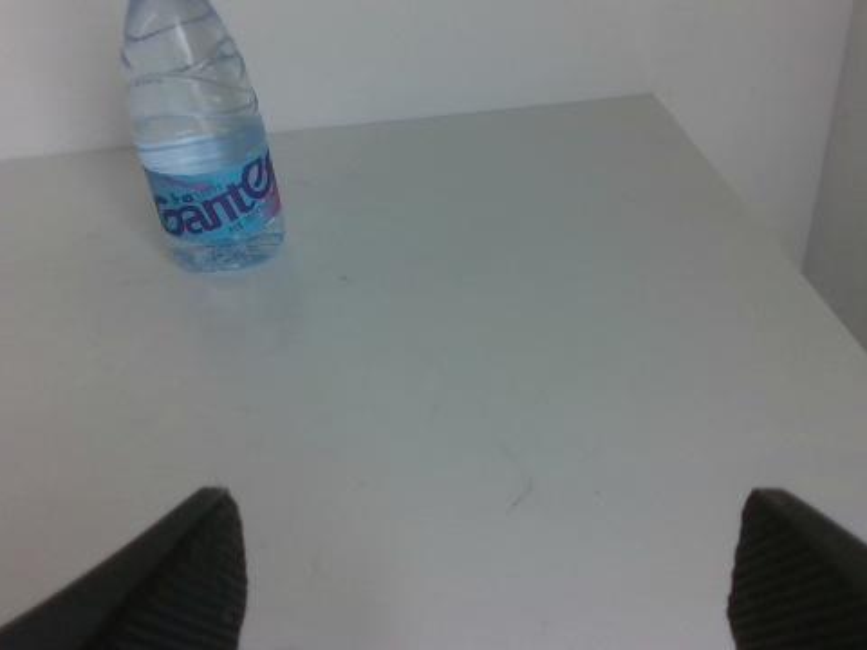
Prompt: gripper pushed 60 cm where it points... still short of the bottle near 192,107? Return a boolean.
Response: False

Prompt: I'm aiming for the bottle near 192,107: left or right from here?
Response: Left

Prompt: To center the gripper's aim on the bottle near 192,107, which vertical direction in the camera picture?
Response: Up

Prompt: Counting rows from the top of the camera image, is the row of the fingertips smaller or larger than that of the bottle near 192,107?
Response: Larger

